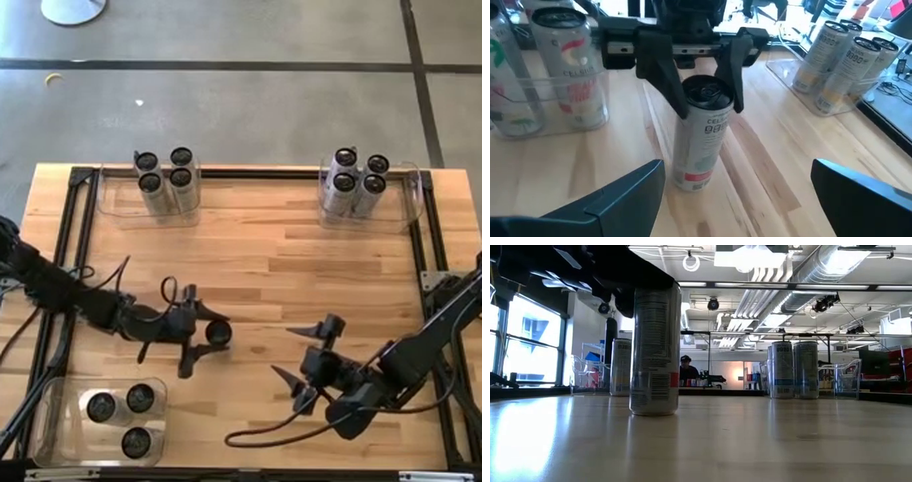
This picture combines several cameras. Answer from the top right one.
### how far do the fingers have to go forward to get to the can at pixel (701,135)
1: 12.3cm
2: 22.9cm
1

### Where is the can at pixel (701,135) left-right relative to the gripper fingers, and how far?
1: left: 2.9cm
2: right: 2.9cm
1

